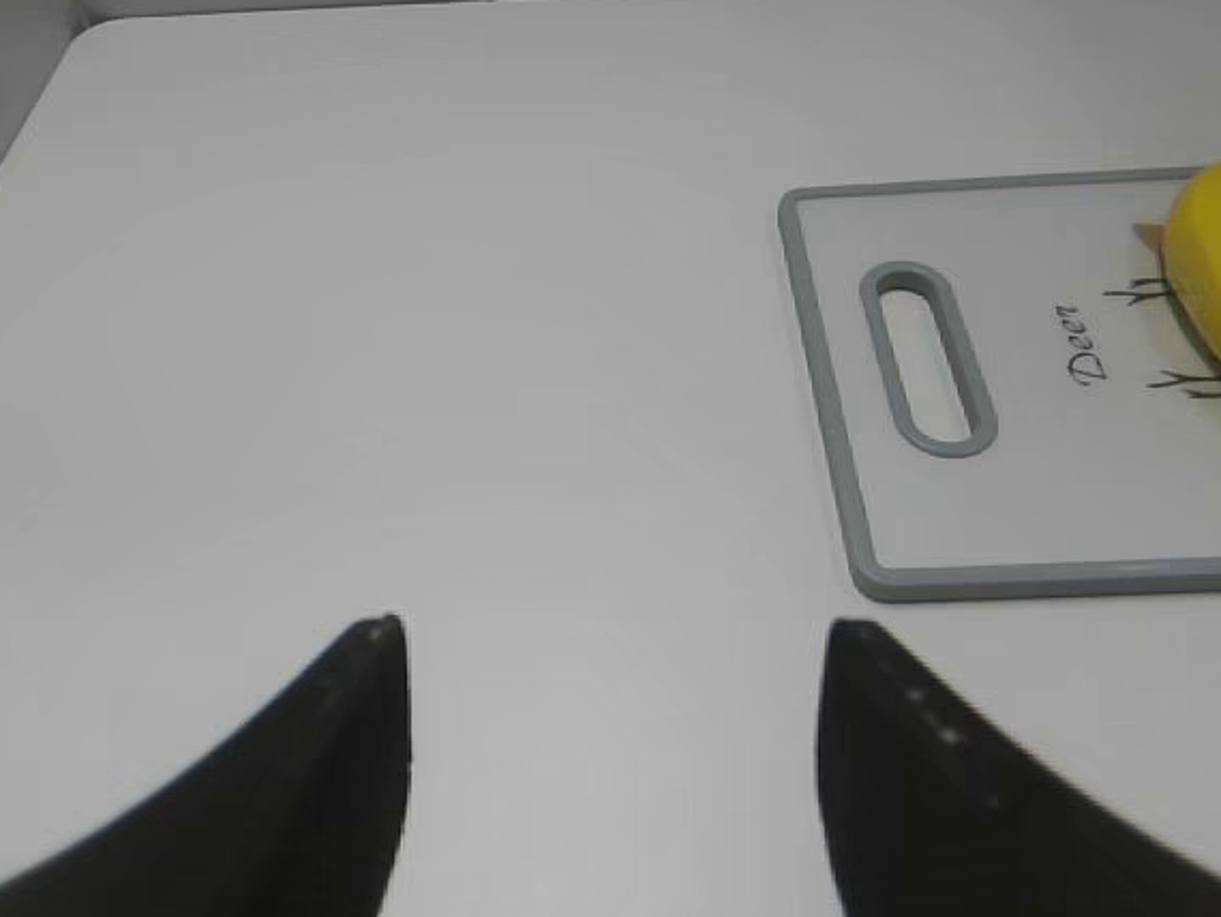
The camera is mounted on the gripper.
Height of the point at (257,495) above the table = 0.0 cm
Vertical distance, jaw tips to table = 22.6 cm
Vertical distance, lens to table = 33.9 cm
